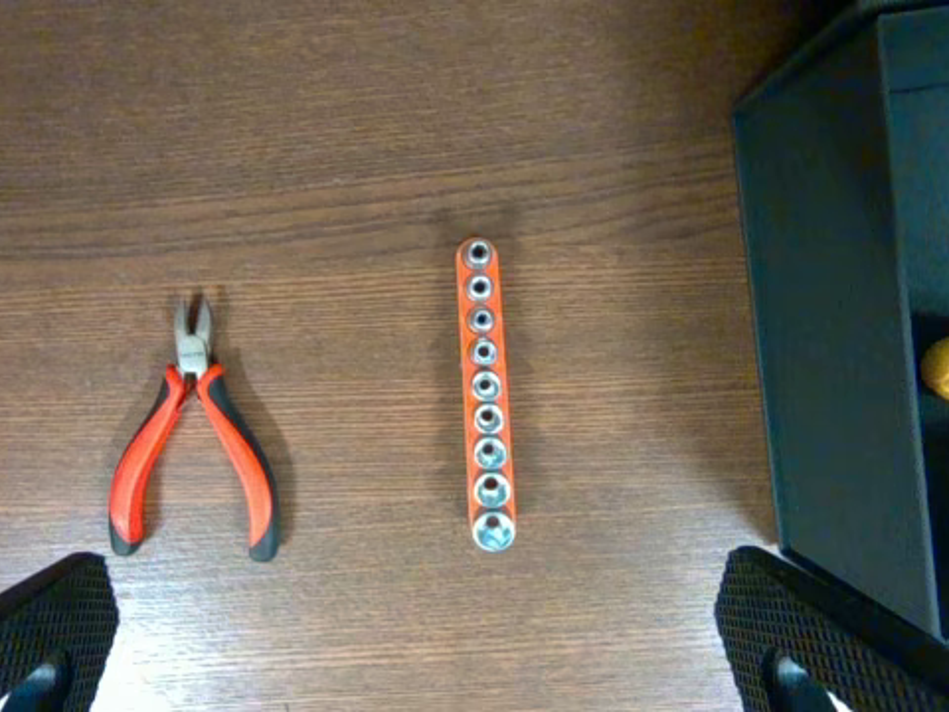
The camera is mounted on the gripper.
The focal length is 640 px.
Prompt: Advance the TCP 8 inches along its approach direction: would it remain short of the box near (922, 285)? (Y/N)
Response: N

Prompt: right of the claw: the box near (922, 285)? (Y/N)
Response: Y

